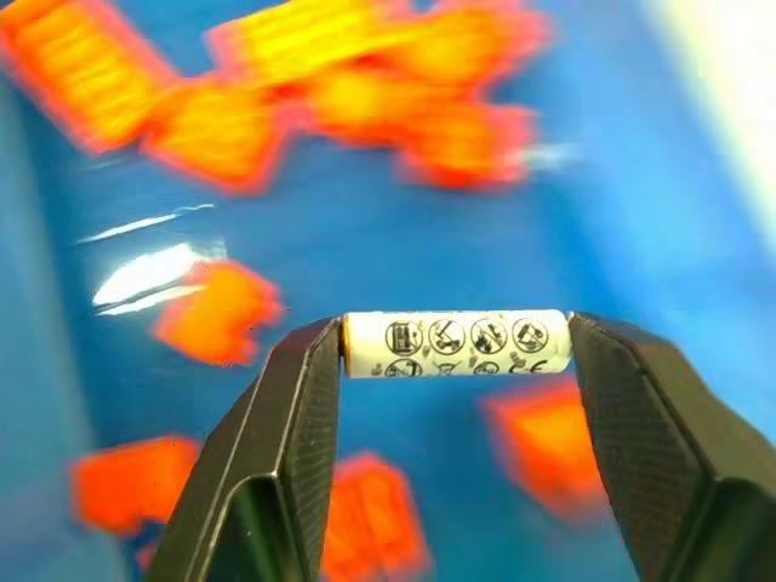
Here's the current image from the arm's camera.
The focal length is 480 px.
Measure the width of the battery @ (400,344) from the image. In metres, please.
0.013 metres
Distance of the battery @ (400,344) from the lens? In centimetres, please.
9.7 centimetres
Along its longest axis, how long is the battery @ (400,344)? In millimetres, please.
47 millimetres
